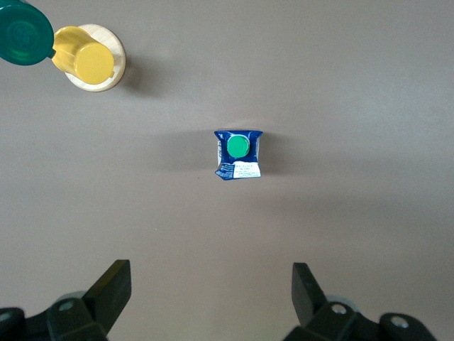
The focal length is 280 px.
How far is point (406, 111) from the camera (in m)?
0.564
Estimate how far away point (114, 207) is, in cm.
62.1
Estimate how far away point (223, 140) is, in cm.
40.2
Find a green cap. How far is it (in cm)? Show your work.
Pixel: (238, 143)
Opposite edges: (238, 135), (238, 158)
Apparent size = 158 - 135 = 23 px
Actual size ≈ 3.2 cm
Depth = focal length * actual size / apparent size = 280 * 3.2 / 23 = 39.0 cm
